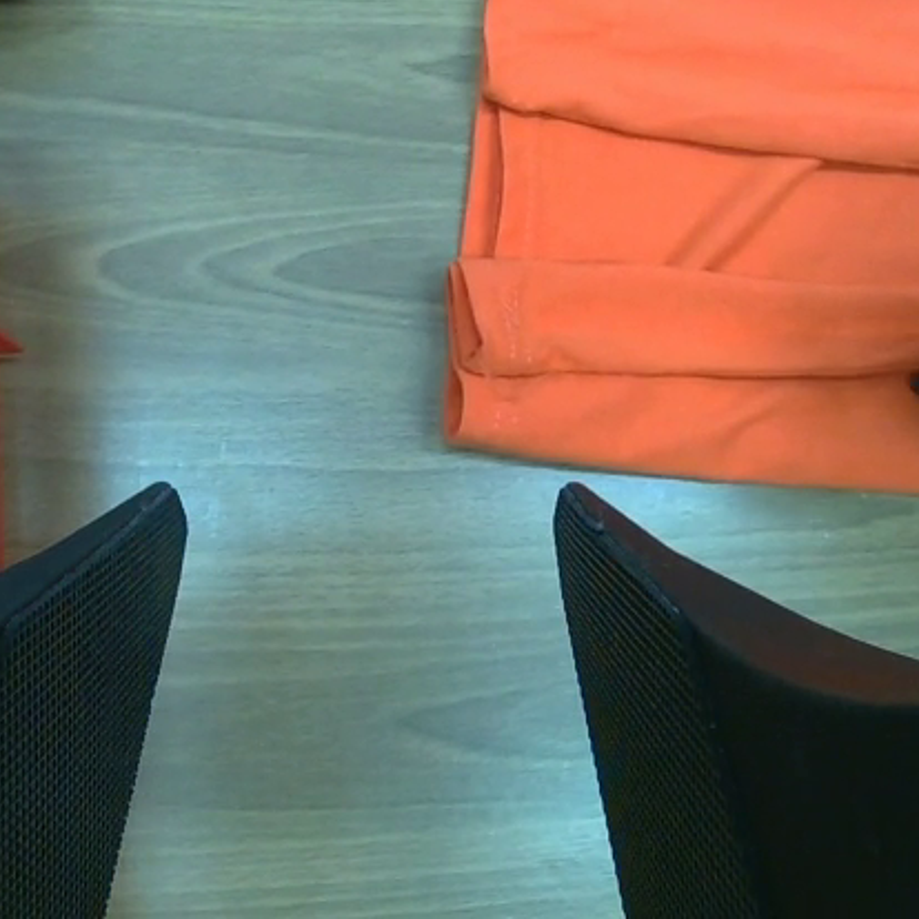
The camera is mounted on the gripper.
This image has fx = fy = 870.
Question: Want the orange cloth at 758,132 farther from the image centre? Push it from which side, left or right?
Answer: left

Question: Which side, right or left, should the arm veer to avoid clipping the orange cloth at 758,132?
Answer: left

